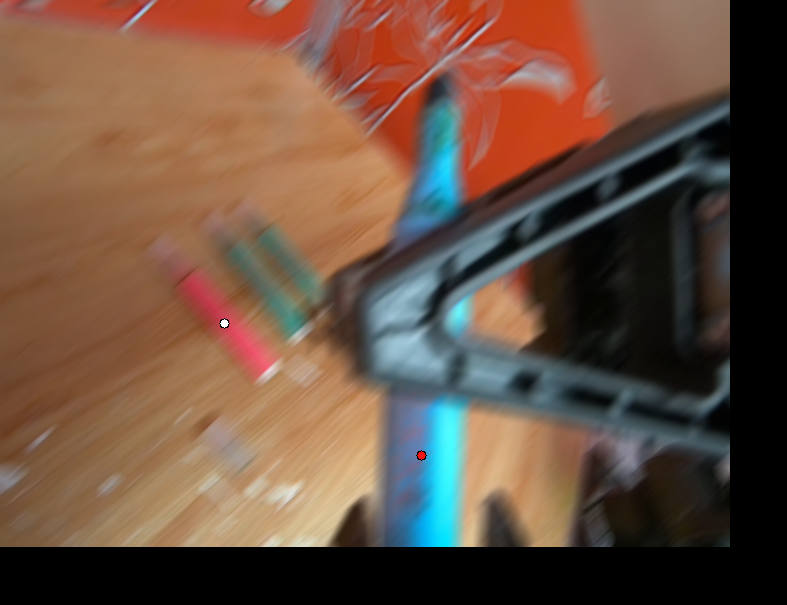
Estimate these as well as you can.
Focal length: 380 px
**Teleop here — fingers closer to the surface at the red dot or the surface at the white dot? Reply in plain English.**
Of the surface at the red dot and the surface at the white dot, the manipulator's fingertips sit nearer to the surface at the red dot.

